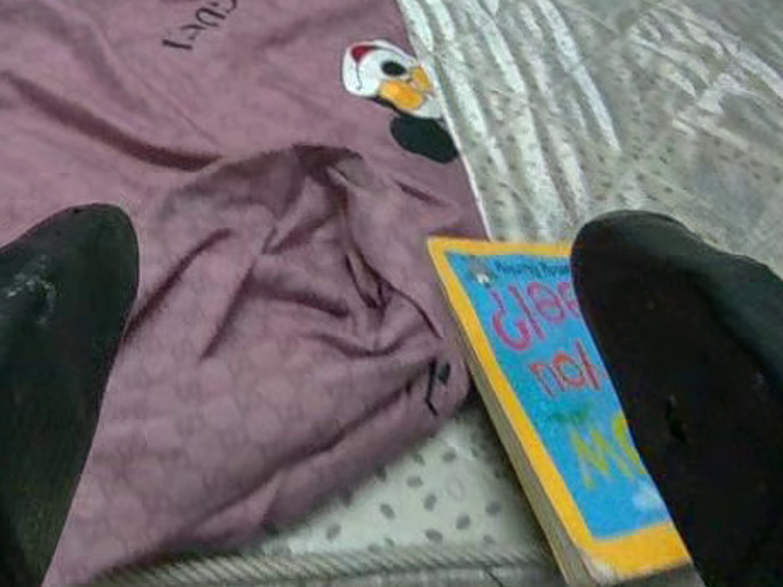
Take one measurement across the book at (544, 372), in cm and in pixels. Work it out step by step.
Real size ≈ 18.4 cm
Endpoints: (495, 244), (625, 579)
Size in pixels = √((625 − 495)² + (579 − 244)²) = 359 px
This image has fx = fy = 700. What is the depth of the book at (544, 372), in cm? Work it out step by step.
Depth = focal length × real size ÷ size in pixels = 700 × 18.4 ÷ 359 = 35.9 cm
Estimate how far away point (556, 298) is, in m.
0.404
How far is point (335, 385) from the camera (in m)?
0.298
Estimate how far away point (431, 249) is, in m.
0.390
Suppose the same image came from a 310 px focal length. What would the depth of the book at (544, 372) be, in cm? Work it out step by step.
Depth = focal length × real size ÷ size in pixels = 310 × 18.4 ÷ 359 = 15.9 cm
